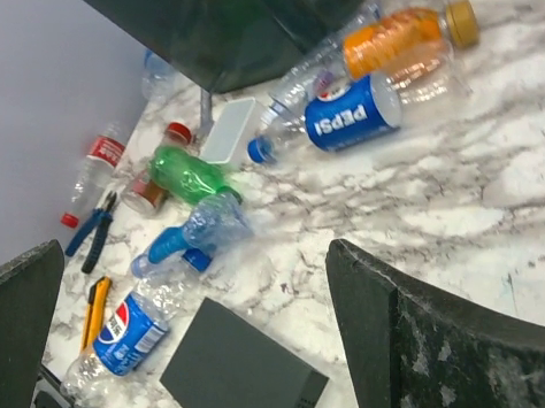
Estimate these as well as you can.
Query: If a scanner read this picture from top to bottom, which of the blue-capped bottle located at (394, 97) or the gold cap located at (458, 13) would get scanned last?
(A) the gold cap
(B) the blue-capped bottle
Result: (B) the blue-capped bottle
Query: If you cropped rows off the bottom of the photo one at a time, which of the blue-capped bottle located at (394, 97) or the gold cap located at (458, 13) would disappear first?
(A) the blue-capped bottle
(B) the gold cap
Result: (A) the blue-capped bottle
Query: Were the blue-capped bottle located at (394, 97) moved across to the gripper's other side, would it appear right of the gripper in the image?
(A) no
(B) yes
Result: (A) no
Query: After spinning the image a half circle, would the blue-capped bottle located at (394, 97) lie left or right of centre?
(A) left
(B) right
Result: (A) left
